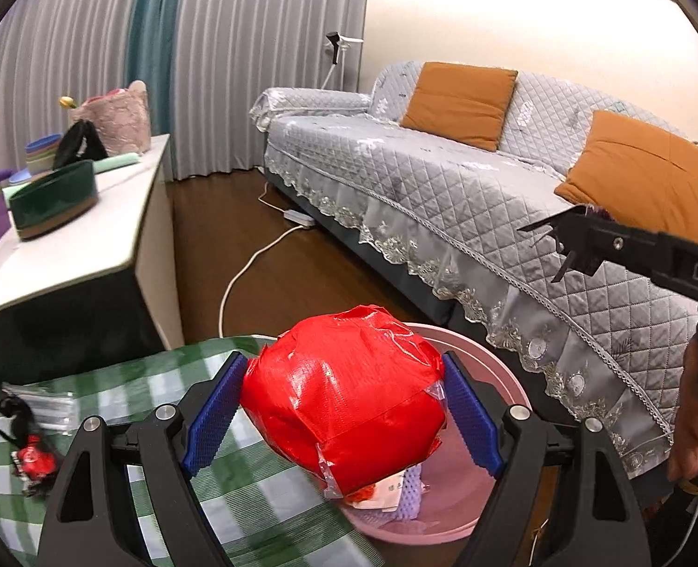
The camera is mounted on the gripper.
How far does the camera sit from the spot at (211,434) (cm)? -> Maybe 7.3 centimeters.
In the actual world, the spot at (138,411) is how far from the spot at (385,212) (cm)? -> Somewhere around 66.3 centimeters.
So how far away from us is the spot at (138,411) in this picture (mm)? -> Maybe 169 millimeters.
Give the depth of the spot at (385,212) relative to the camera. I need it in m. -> Roughly 0.706 meters.
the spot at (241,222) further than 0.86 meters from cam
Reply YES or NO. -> YES
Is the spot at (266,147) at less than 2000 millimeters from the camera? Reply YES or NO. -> YES
